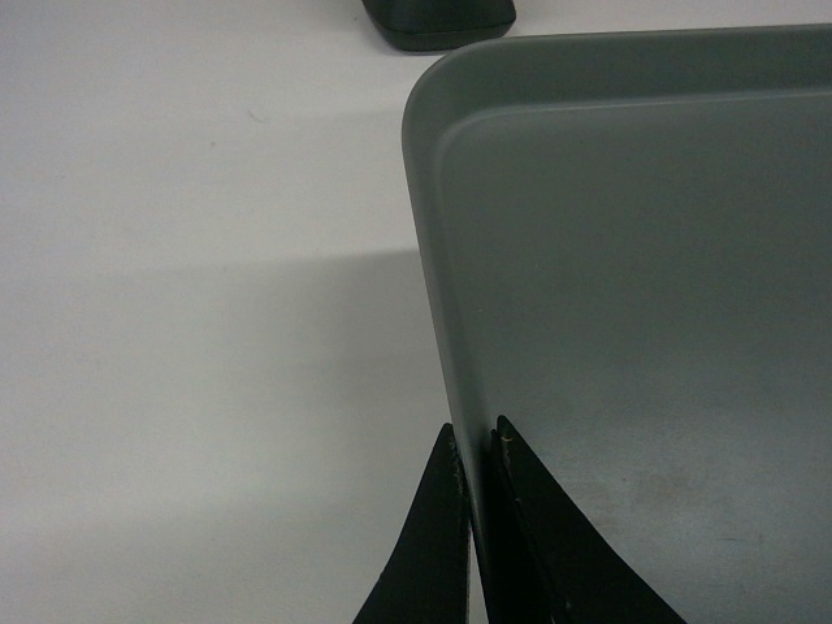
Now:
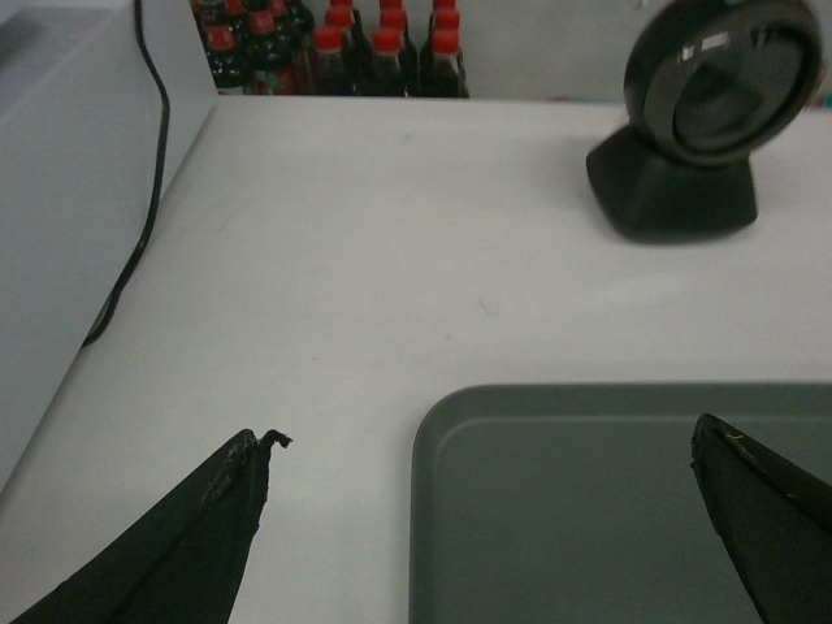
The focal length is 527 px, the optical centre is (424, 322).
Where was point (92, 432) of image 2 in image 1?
out of view
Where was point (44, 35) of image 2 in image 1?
out of view
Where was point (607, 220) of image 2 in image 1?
[382, 36]
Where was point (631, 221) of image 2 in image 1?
[402, 29]
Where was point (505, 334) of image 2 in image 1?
[274, 136]
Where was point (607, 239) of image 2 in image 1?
[383, 53]
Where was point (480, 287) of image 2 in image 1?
[249, 101]
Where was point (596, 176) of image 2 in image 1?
out of view
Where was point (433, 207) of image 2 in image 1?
[199, 38]
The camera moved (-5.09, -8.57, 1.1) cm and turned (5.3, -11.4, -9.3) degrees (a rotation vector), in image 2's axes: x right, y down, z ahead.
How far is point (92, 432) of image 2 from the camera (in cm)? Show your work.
Match in image 1: out of view, so can't triangulate
Depth ≈ 24.4 cm
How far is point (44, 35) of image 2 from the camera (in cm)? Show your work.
Match in image 1: out of view, so can't triangulate
Depth ≈ 26.0 cm
